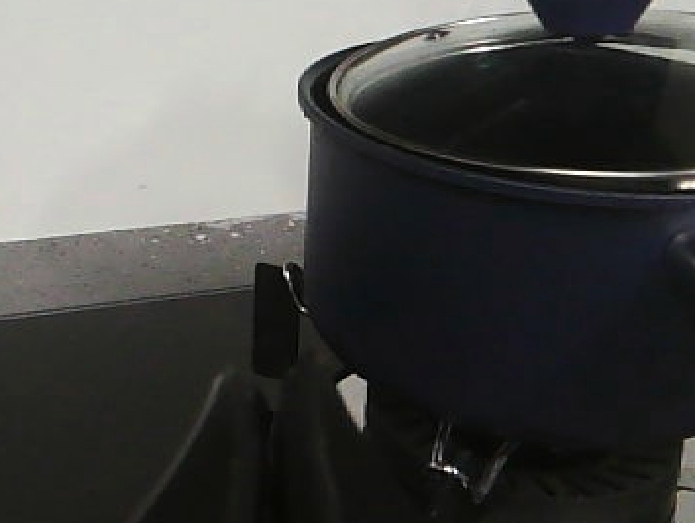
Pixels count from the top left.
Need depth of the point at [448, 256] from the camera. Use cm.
27.1 cm.
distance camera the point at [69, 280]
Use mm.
495 mm.
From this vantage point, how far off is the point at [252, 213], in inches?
23.2 in.
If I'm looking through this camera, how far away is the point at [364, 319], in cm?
30.0 cm.
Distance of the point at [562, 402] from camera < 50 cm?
Yes.
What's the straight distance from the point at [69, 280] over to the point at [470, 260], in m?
0.287 m.
